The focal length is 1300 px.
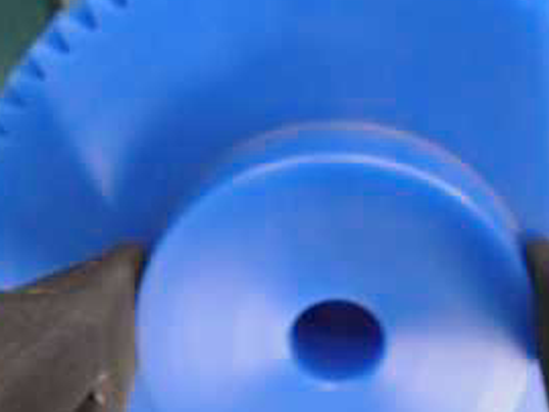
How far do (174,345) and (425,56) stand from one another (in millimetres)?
45

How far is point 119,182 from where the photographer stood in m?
0.163

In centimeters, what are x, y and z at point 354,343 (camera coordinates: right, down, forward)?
(1.0, 1.7, 15.6)

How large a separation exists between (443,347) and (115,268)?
4.0cm

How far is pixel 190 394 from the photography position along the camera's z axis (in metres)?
0.152

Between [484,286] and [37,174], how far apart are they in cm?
5.8

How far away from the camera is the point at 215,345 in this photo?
150mm

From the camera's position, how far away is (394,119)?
157 mm

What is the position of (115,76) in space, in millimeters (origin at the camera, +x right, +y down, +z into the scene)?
(-19, -16, 160)

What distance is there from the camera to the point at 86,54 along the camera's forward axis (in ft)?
0.524

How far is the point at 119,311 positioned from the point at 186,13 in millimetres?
36

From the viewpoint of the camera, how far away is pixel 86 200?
16.5 cm

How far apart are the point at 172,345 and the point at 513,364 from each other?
0.039 m

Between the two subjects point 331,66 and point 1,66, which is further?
point 1,66

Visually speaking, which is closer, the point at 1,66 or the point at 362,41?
the point at 362,41

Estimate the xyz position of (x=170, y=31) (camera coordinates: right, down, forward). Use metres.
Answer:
(-0.012, -0.021, 0.157)

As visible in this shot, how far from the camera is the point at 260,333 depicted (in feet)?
0.491

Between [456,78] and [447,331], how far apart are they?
31 millimetres

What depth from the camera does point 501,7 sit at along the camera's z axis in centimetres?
15.4

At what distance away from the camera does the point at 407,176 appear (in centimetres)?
14.2
